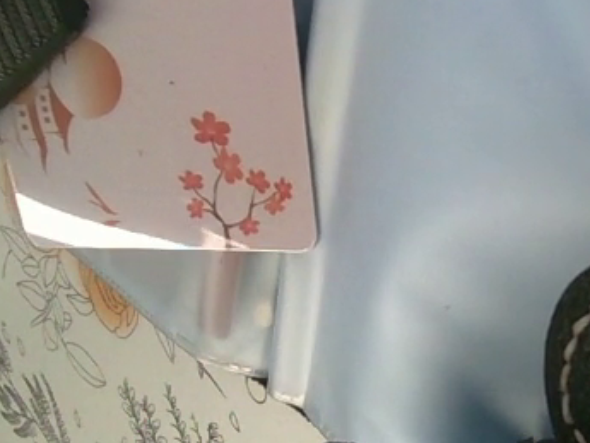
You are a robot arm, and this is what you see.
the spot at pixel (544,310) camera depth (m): 0.087
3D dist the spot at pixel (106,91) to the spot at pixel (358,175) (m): 0.044
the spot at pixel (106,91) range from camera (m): 0.122
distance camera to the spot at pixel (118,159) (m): 0.126
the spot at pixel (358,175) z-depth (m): 0.104
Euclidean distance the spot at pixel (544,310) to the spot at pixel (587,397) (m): 0.024
